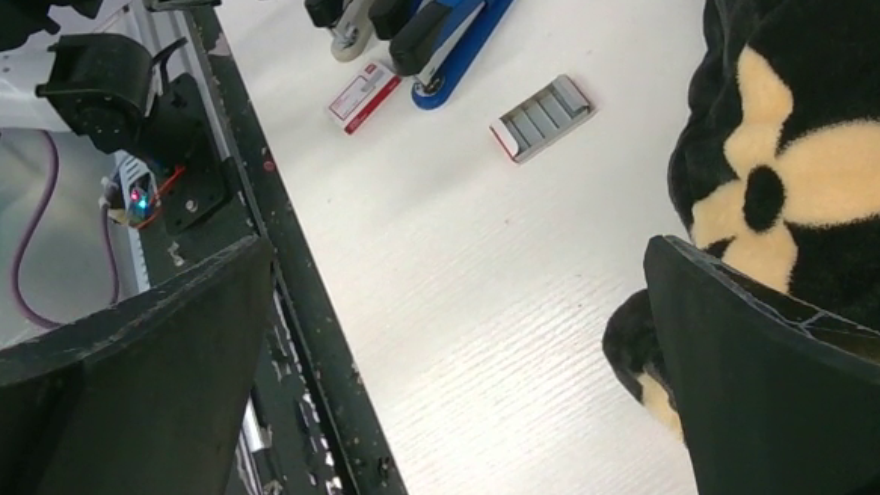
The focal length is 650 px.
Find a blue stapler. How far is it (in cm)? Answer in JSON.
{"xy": [433, 47], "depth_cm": 53.3}
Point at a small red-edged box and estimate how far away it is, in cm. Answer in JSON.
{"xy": [372, 85], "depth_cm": 58.9}
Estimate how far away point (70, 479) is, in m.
0.073
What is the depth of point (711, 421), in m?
0.111
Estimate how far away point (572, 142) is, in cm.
49.2
